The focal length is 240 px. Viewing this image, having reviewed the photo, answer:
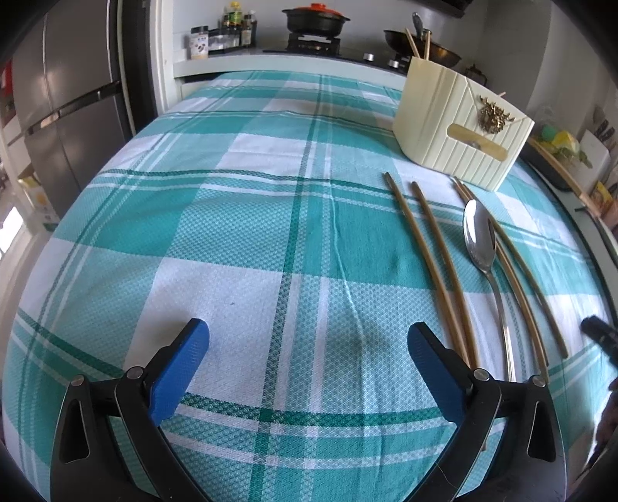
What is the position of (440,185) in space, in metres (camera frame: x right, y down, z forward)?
(0.149, -0.079, 0.229)

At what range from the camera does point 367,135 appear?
0.28 metres

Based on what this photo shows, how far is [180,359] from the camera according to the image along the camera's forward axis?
0.255 feet

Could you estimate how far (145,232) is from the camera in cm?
14.4

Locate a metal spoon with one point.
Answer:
(480, 239)

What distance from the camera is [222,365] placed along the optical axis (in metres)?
0.10

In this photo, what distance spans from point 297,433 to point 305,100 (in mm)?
437

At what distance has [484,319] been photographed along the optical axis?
13.1 centimetres

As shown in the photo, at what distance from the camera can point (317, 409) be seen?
9.4cm

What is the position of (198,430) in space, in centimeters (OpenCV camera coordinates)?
(-5.0, 8.0, 7.9)

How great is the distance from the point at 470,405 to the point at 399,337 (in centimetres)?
7.0

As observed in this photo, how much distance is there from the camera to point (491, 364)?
0.11m

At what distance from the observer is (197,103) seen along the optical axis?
1.056 feet

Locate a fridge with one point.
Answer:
(65,100)

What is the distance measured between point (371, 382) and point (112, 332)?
0.479ft

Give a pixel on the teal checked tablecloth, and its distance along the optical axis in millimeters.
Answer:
(270, 216), 165 millimeters

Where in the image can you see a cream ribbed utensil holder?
[459,128]

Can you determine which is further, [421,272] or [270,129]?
[270,129]

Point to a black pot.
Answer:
(314, 19)

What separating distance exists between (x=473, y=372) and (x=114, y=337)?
0.571 feet

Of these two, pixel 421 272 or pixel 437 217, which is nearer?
pixel 421 272
